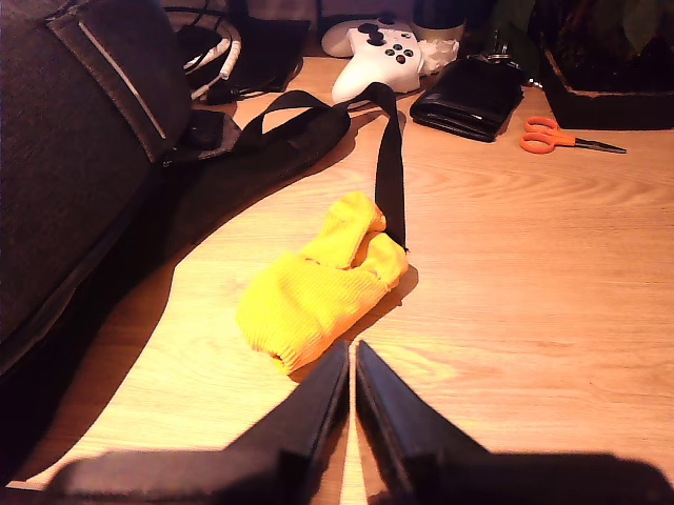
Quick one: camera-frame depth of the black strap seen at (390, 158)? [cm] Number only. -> 44
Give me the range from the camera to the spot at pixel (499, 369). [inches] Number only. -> 12
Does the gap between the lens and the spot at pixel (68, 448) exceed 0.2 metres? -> yes
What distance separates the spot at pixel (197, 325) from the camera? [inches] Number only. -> 14
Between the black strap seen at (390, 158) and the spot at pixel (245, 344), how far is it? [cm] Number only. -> 22
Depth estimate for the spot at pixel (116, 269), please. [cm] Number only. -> 38
